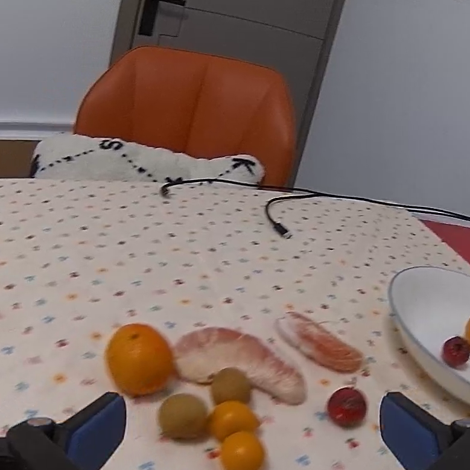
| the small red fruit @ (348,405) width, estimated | 2.5 centimeters |
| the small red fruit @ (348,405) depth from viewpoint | 26.9 centimeters |
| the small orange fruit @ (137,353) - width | 3.8 centimeters |
